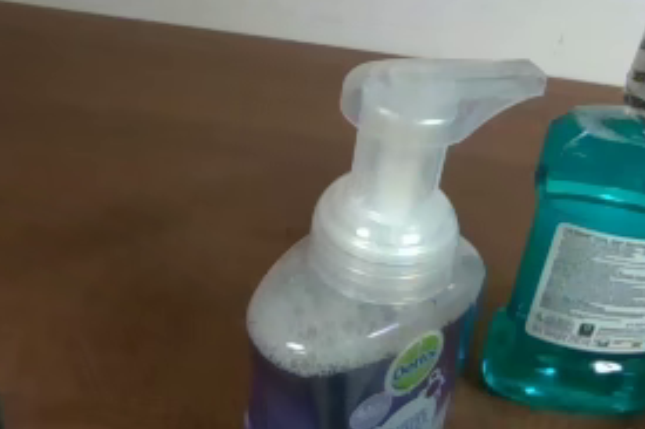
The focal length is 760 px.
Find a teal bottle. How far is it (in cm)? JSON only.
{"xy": [613, 235], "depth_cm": 27.0}
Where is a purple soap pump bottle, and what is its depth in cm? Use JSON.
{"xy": [367, 343], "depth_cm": 20.6}
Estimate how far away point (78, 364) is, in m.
0.311
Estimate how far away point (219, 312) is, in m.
0.348
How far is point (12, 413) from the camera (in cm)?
28.6
